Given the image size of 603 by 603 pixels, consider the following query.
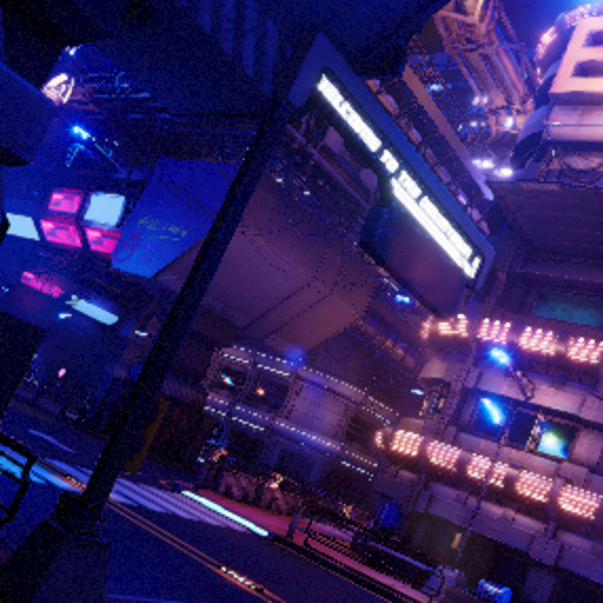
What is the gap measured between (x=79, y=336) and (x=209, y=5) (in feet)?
187

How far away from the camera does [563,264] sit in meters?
23.1

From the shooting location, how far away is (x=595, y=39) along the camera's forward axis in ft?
82.1

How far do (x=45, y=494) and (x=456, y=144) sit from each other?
24.7m

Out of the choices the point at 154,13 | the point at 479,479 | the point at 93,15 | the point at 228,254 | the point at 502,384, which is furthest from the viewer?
the point at 228,254

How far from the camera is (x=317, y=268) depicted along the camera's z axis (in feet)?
115

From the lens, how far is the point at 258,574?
1426 centimetres

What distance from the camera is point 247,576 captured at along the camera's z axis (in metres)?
13.7

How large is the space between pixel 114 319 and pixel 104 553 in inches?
2318

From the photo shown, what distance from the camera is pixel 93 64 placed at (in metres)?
64.1

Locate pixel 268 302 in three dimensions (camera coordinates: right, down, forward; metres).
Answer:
(-1.38, 0.26, 35.60)

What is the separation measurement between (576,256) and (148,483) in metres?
16.4

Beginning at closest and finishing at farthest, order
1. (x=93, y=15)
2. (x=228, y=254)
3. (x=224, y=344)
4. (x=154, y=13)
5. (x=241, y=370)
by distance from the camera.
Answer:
(x=93, y=15) < (x=154, y=13) < (x=228, y=254) < (x=224, y=344) < (x=241, y=370)

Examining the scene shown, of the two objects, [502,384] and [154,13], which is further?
[502,384]

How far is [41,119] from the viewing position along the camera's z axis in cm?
486

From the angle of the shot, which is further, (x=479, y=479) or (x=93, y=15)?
(x=479, y=479)

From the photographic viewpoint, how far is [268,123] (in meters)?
8.58

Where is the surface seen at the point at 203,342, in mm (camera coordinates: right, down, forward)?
(-4638, 2312, 35773)

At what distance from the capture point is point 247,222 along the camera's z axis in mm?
31851

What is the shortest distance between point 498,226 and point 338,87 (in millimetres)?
20466

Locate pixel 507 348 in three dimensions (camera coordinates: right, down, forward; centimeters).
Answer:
(719, 167, 2264)

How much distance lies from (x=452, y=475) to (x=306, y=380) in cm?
3143

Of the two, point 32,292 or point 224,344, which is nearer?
point 224,344
